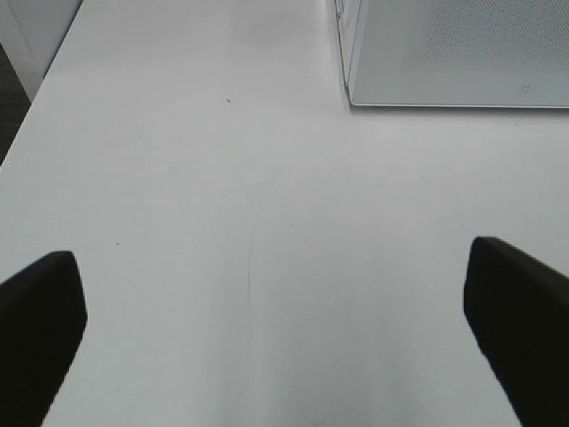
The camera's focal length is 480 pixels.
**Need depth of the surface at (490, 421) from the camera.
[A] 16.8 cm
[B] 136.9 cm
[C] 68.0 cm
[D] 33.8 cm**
[D] 33.8 cm

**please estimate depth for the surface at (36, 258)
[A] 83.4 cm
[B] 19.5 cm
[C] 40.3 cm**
[C] 40.3 cm

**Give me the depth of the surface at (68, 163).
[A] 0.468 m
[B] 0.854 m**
[A] 0.468 m

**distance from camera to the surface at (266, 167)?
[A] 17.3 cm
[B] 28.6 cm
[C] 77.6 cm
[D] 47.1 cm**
[D] 47.1 cm

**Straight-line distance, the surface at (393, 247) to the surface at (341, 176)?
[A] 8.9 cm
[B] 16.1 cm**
[A] 8.9 cm

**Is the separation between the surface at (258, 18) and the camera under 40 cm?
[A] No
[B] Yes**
[A] No

